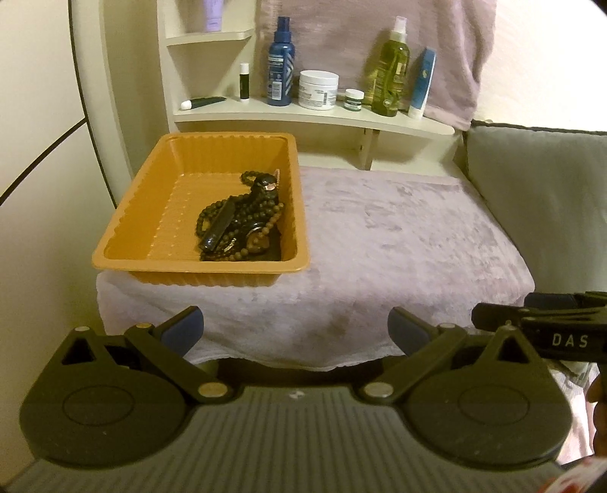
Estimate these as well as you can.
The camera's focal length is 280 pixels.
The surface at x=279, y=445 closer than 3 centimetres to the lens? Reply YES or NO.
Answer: NO
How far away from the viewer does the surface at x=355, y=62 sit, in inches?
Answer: 15.6 inches
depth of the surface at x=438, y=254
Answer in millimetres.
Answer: 340 millimetres
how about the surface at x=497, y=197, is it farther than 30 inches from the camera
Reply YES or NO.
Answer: NO
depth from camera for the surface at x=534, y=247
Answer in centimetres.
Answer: 32.6 centimetres
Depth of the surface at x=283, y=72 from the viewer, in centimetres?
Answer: 37.0 centimetres
